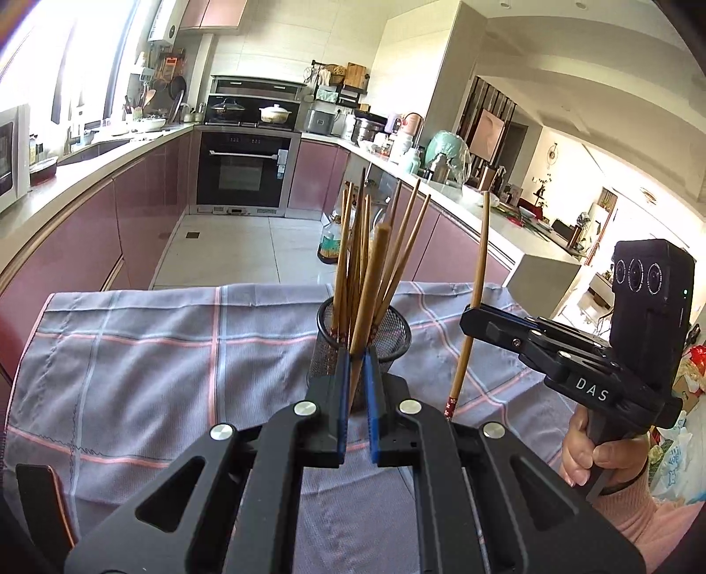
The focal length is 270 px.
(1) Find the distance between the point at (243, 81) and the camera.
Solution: I'd say 1.77 meters.
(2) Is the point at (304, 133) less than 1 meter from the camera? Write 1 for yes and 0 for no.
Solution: 0
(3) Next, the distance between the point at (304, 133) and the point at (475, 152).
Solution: Somewhere around 2.39 meters.
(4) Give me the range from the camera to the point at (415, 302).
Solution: Somewhere near 0.45 meters.
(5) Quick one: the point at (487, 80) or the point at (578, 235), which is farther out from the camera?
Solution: The more distant is the point at (487, 80).
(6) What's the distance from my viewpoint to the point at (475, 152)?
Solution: Approximately 3.09 meters.
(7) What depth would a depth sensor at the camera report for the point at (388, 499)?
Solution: About 0.19 meters.
